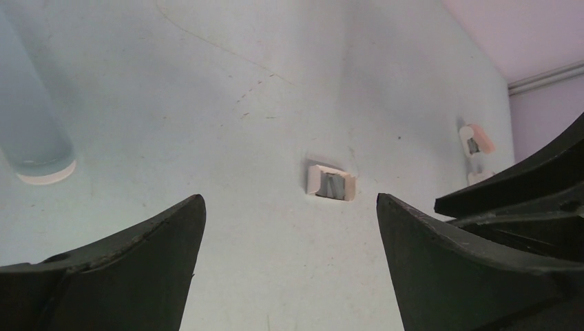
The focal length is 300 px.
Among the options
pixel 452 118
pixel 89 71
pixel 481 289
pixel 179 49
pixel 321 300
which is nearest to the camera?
pixel 481 289

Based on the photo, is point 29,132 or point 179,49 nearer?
point 29,132

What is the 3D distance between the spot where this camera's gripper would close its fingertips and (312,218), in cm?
17.4

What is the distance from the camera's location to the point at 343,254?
0.338m

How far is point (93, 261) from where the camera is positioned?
7.0cm

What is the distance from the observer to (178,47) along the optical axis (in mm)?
258

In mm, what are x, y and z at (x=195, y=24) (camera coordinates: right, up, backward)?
(-91, 131, -271)

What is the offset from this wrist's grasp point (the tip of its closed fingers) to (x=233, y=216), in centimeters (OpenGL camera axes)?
(-5.2, -2.7, -11.4)

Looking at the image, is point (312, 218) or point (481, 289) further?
point (312, 218)

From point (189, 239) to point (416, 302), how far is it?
9.3 centimetres

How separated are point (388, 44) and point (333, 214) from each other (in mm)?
303

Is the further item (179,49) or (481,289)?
(179,49)

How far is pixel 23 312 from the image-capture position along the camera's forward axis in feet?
0.175

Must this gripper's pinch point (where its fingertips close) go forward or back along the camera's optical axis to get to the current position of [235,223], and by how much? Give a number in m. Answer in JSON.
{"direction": "forward", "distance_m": 0.115}

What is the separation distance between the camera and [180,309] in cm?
11.8

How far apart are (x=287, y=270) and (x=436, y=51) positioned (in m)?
0.521

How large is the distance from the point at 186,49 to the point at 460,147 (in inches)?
20.69

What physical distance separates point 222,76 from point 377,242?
0.889 ft

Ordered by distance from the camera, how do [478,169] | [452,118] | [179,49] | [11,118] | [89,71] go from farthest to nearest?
[478,169] → [452,118] → [179,49] → [89,71] → [11,118]

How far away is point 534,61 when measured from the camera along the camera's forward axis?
75.3 cm

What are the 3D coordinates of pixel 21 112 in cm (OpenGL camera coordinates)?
(-17.3, 3.4, -18.7)

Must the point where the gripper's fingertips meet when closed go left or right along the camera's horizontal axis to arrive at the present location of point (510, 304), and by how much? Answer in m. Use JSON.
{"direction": "right", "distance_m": 0.045}

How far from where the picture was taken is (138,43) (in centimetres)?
23.7

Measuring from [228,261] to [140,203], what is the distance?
0.087 metres

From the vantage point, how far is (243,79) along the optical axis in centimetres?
29.3

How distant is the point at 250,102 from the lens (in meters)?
0.294

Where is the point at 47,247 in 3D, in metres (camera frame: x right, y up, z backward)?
(-0.155, -0.051, -0.184)
